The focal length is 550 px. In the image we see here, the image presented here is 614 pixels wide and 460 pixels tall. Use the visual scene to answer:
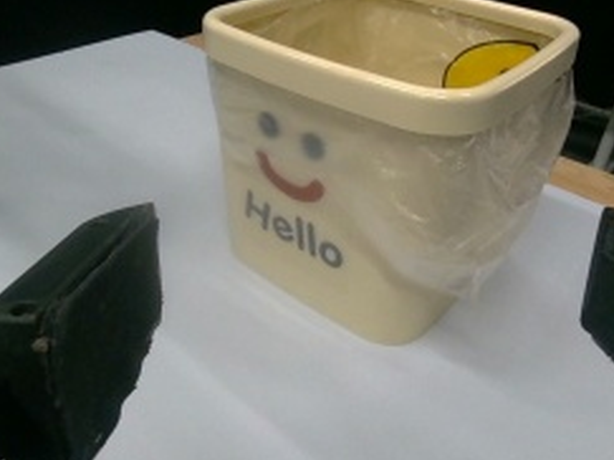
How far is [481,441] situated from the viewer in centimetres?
25.5

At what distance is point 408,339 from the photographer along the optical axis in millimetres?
300

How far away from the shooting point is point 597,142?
5.894 feet

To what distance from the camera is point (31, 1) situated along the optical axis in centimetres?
102.3

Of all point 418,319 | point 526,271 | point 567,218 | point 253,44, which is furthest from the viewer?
point 567,218

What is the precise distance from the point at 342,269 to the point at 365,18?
0.18 m

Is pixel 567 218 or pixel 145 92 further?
pixel 145 92

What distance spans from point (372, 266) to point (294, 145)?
0.07 metres

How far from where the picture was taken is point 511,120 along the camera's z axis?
0.23 meters

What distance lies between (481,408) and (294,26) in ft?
0.77

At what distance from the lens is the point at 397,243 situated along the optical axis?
24.6 cm

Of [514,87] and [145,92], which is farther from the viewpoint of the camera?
[145,92]

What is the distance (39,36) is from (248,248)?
95.2cm

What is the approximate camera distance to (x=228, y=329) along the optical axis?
0.30m

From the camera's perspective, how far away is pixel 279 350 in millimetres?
295

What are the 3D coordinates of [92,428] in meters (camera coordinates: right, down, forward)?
(-0.027, 0.025, 0.072)

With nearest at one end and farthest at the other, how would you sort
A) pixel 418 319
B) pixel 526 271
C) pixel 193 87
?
1. pixel 418 319
2. pixel 526 271
3. pixel 193 87

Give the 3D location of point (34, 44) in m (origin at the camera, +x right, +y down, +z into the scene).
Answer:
(-0.525, -0.359, 1.053)

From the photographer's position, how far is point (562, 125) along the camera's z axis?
0.27 metres

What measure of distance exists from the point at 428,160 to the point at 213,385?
0.15 m

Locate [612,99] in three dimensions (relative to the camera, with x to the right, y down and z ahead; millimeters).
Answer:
(1032, -439, 1810)

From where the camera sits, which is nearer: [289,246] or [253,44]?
[253,44]

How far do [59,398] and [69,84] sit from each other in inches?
22.19
